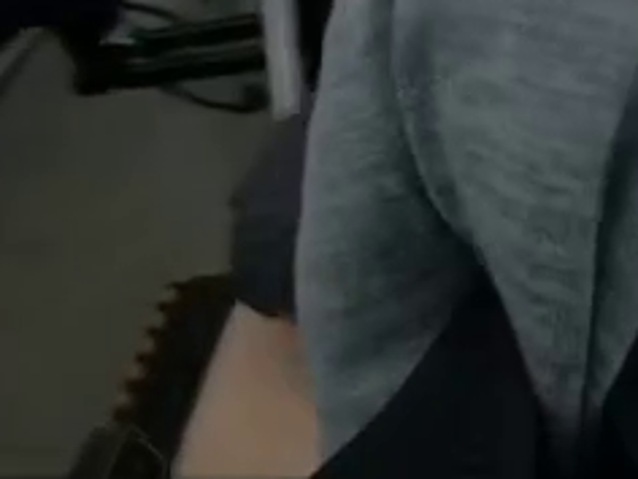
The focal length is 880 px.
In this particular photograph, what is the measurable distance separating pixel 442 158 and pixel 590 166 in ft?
0.050

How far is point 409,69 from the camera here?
91mm

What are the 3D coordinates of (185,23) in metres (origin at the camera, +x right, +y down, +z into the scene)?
(-0.133, -0.220, 0.902)

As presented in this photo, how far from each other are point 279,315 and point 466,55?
1.600ft

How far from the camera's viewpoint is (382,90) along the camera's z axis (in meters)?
0.094

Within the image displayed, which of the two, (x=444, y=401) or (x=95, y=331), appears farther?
(x=95, y=331)

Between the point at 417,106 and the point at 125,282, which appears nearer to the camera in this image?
the point at 417,106

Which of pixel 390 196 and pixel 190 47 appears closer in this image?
pixel 390 196

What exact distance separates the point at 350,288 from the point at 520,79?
34 millimetres

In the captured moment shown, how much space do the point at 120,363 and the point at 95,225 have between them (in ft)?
1.508

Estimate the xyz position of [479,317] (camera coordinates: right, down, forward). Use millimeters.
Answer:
(16, 8, 89)

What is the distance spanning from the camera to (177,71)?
0.900 meters

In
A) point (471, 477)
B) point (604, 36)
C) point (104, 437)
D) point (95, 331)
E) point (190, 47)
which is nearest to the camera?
point (471, 477)

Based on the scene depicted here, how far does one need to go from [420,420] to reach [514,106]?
0.035 metres

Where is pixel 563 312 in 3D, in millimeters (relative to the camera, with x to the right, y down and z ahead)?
(24, 7, 83)

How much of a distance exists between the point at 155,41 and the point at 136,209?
4.241ft

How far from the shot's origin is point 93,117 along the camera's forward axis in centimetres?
252.3

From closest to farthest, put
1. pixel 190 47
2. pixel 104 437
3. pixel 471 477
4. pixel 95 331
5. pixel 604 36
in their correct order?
pixel 471 477
pixel 604 36
pixel 104 437
pixel 190 47
pixel 95 331

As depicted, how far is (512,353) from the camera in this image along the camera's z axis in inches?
3.17

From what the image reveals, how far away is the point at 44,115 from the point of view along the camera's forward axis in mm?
2635

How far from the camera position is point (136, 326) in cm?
188.7

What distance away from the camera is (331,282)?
10.8 centimetres

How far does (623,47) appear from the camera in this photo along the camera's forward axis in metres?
0.085
